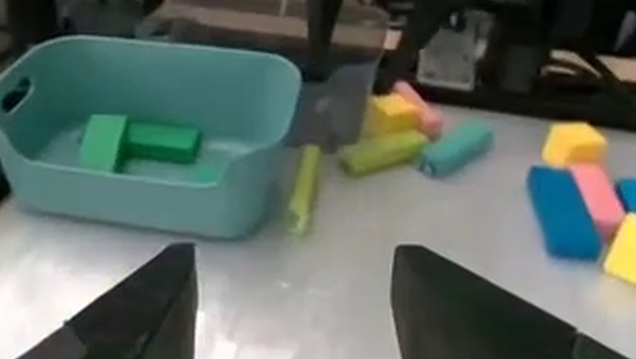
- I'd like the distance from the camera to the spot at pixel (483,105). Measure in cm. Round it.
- 62 centimeters
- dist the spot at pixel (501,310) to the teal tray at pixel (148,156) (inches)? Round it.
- 17 inches
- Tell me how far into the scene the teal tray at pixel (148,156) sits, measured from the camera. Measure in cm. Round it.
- 49 centimeters
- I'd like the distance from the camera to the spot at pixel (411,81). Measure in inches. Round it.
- 25 inches
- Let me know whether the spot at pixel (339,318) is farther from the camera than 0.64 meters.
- no
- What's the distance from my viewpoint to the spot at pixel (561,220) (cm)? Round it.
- 47 centimeters
